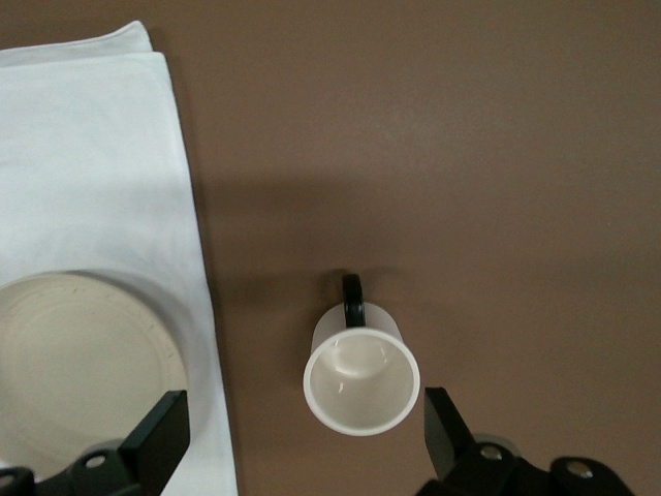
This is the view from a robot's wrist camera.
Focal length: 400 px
the plate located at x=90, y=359 sideways correction - left by 9in
the cup left-right relation to gripper - right
TCP to the cup along tool axis - 9in
